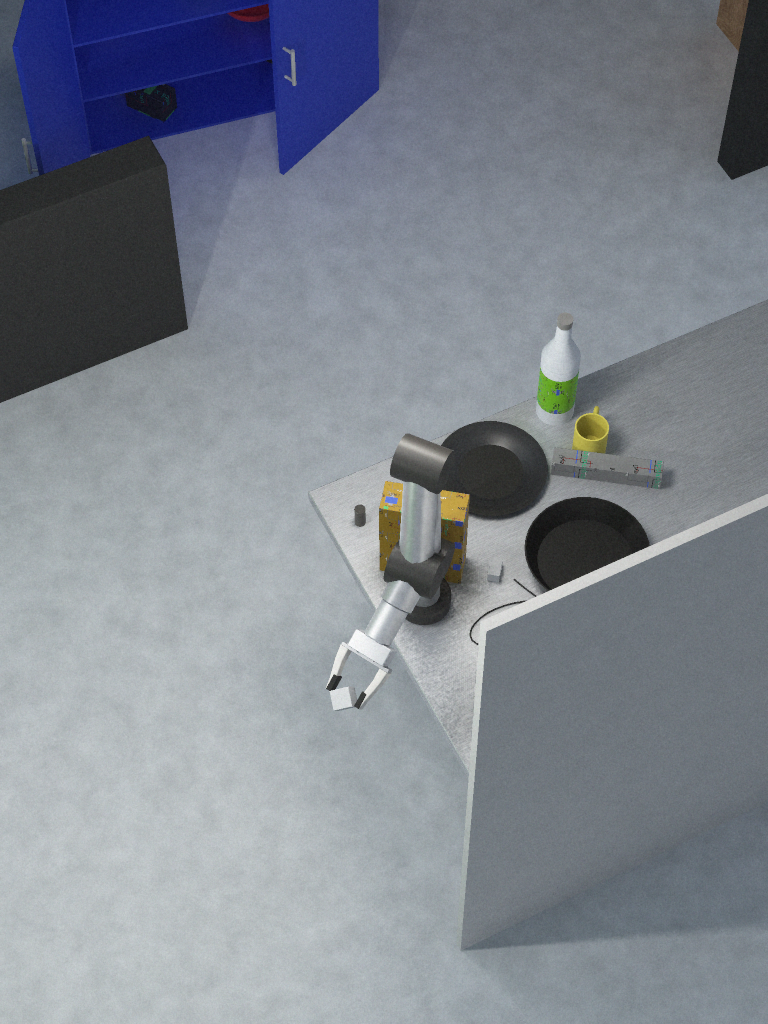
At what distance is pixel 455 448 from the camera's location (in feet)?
13.734

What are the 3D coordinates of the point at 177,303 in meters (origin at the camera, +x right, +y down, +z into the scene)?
(-0.514, -0.519, 5.260)

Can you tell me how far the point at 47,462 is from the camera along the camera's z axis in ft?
16.907

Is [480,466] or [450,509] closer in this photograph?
[450,509]

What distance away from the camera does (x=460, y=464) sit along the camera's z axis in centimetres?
417.5

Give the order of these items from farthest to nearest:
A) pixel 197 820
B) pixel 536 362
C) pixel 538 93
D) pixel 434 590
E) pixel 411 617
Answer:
pixel 538 93
pixel 536 362
pixel 197 820
pixel 411 617
pixel 434 590

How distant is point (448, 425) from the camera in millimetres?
5209

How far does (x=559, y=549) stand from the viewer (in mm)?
4070

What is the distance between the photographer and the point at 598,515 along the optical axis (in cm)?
409.7

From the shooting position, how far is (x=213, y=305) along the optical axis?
540.9cm

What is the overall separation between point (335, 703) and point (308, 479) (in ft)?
5.004

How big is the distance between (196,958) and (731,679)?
1329 millimetres

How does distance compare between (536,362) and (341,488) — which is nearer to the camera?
(341,488)

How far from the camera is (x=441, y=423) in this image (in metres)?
5.212

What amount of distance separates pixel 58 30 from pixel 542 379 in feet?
5.836

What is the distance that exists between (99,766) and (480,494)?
1.176 meters

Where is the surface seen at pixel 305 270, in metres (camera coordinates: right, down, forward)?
(-0.203, -0.625, 5.469)

